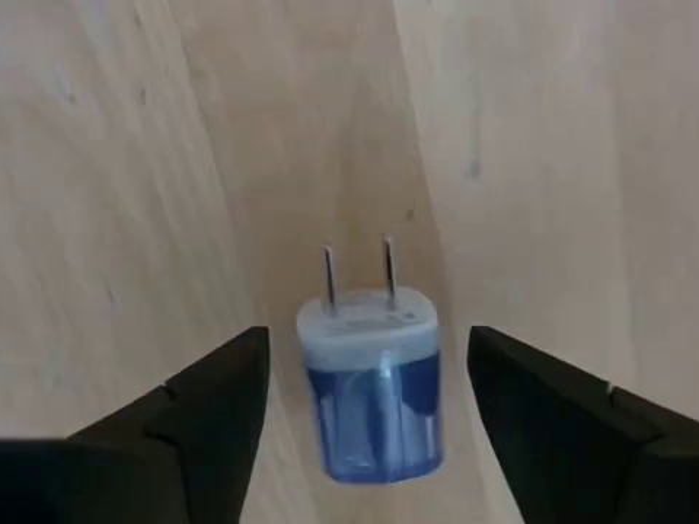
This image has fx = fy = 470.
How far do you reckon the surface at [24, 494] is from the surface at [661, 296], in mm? Straight line: 141 mm.
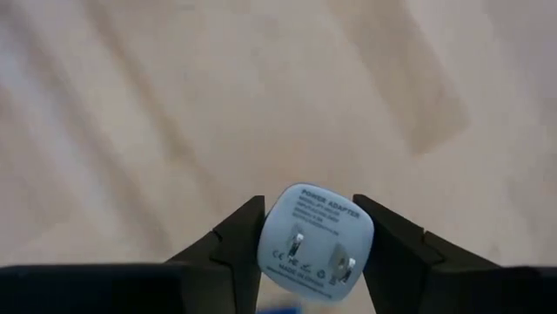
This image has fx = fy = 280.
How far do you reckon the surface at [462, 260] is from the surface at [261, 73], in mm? Straight line: 169 mm.
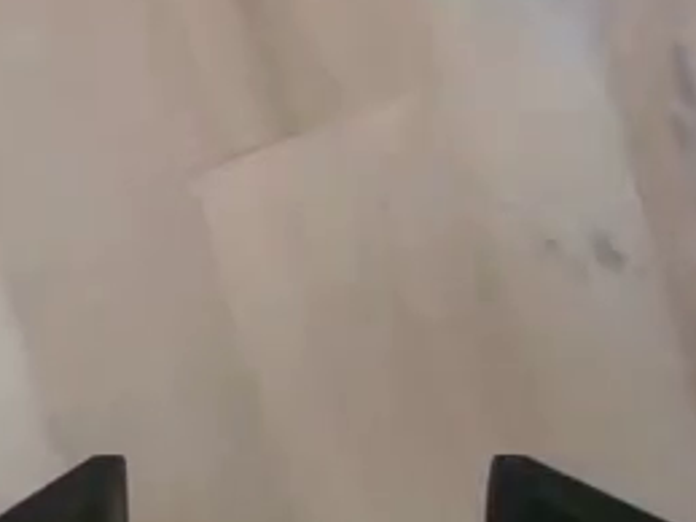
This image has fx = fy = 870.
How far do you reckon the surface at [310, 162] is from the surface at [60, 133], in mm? Straight line: 50 mm.
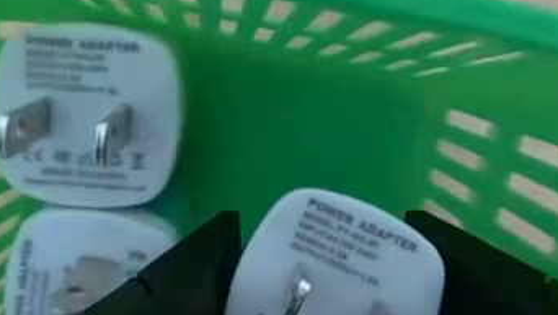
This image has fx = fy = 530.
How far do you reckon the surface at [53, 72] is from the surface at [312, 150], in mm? Straight line: 64 mm.
